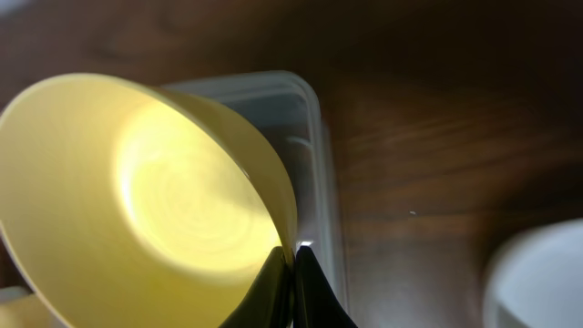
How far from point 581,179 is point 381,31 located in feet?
0.530

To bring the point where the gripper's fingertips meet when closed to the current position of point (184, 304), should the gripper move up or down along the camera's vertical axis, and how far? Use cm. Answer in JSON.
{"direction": "down", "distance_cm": 3.3}

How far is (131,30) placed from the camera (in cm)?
28.9

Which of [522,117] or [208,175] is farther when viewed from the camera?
[522,117]

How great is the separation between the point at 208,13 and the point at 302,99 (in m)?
0.121

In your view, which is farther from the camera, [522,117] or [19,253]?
[522,117]

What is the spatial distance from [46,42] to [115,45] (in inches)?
3.95

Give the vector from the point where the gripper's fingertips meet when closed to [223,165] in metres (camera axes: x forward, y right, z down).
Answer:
(0.033, -0.028, -0.034)

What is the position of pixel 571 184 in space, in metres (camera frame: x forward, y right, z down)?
(0.185, 0.178, 0.014)

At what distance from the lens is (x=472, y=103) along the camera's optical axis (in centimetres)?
20.1

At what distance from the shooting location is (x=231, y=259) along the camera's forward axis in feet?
0.459

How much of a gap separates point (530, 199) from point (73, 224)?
265 millimetres

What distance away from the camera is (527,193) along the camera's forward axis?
7.54 inches

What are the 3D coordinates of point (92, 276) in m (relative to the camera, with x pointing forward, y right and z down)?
(0.137, -0.092, 0.053)

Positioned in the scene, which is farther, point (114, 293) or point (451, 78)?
point (451, 78)

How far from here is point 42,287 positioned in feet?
0.413

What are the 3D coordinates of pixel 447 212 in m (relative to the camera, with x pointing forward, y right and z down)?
(0.206, 0.111, 0.035)

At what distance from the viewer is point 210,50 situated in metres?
0.262

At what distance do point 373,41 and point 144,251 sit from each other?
20.6cm

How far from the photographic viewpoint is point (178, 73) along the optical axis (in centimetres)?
27.3

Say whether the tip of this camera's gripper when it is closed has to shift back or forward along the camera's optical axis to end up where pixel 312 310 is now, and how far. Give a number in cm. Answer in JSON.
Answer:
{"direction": "back", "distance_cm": 3.6}

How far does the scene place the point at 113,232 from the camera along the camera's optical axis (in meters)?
0.145

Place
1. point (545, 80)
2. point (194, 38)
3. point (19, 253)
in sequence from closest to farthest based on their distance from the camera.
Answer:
point (19, 253)
point (545, 80)
point (194, 38)

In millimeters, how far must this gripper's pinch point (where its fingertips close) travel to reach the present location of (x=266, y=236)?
39

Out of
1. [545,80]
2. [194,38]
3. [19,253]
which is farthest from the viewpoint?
[194,38]

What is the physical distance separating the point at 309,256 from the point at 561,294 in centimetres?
20.3

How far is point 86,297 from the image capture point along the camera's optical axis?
0.434 feet
